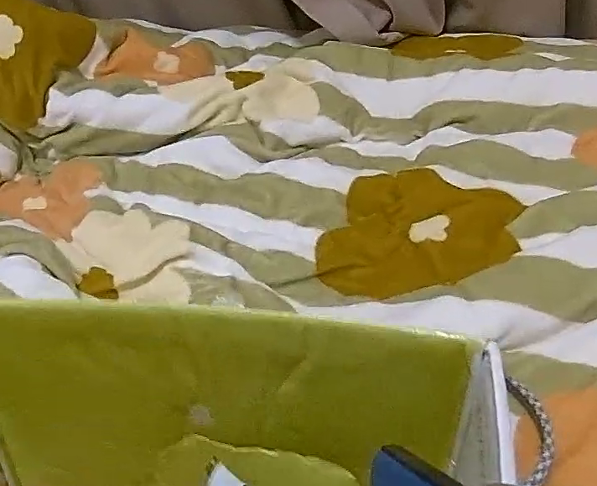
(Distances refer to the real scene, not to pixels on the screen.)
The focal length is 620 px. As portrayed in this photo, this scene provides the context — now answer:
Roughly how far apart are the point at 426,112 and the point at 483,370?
0.756m

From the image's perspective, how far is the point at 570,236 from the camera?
2.203ft

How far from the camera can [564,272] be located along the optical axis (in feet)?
2.070

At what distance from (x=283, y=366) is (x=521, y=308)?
0.420m

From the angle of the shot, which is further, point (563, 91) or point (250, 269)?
point (563, 91)

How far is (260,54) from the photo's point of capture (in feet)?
3.674

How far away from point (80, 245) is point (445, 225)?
0.449 meters

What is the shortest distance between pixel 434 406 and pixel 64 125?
0.872 m

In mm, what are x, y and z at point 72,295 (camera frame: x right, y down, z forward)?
(-247, 55, 655)

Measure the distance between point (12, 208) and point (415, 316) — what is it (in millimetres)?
608

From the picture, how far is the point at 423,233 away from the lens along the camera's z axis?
726 millimetres

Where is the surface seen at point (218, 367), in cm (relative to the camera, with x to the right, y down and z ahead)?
(-3.3, 5.2, 26.0)

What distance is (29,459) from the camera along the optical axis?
0.980 ft

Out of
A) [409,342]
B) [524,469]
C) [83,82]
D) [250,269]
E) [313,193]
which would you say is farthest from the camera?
[83,82]

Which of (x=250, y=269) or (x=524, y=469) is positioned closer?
(x=524, y=469)

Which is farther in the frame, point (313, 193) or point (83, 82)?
point (83, 82)

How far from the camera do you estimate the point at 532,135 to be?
845 mm

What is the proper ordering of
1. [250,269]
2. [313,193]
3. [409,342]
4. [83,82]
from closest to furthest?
[409,342] → [250,269] → [313,193] → [83,82]

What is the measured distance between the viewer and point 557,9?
3.712 feet

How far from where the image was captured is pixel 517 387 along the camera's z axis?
55.5cm

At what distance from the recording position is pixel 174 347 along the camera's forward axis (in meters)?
0.258

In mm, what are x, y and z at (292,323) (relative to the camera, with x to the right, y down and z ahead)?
(-2, 31, 241)

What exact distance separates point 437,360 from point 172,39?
1.087 m
